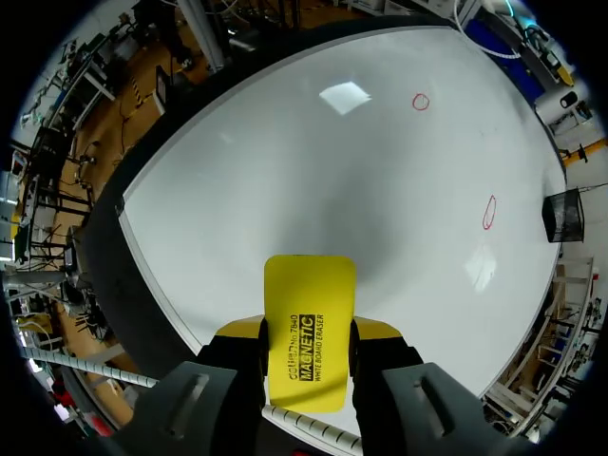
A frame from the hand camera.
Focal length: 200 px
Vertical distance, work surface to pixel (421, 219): 0.0 cm.
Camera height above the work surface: 16.7 cm.
